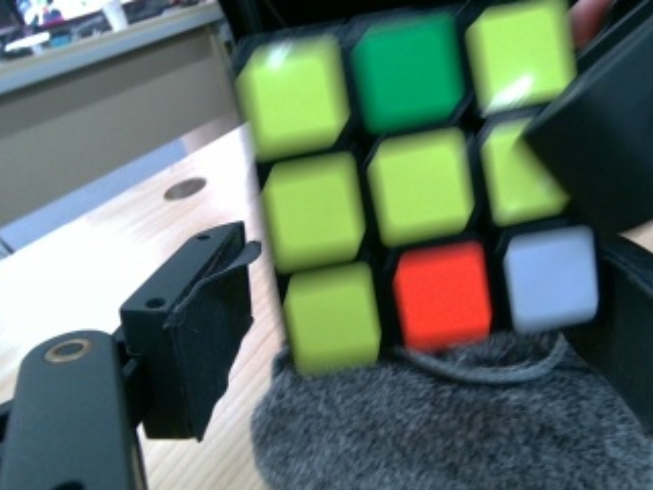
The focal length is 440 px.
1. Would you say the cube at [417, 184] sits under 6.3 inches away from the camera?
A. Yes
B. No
A.
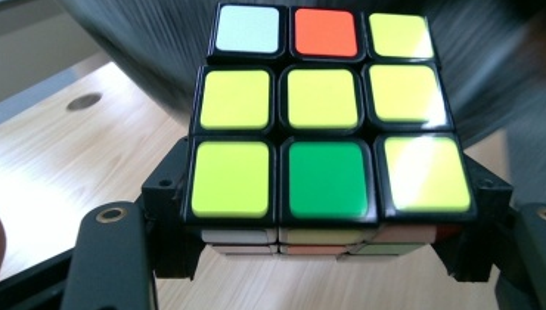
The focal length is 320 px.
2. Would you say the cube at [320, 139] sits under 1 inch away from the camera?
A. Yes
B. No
B.
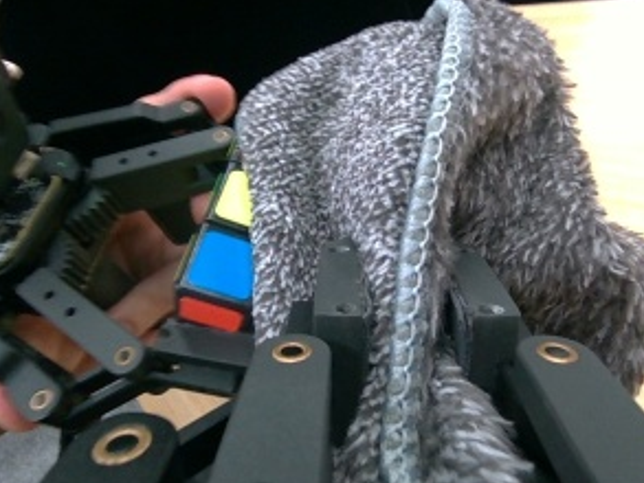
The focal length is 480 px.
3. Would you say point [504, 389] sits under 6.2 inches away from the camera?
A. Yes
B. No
A.
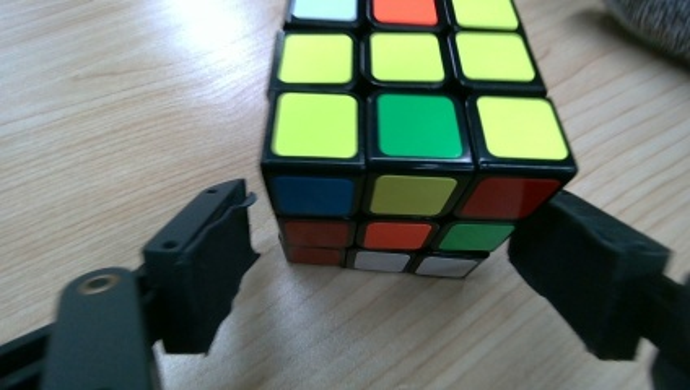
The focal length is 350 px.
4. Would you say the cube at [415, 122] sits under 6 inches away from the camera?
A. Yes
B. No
A.
